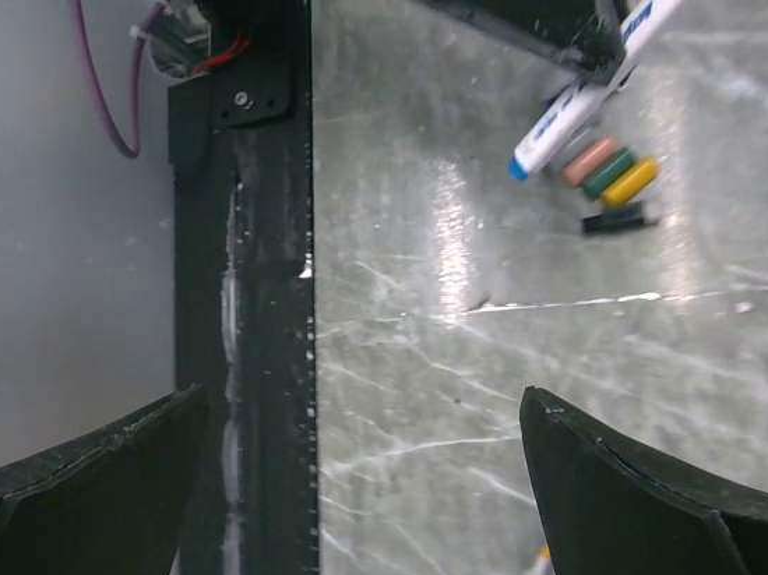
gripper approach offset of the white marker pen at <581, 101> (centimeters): 11
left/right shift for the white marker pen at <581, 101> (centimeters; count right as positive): 8
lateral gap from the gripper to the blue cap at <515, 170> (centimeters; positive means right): 6
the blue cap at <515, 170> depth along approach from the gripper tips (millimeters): 106
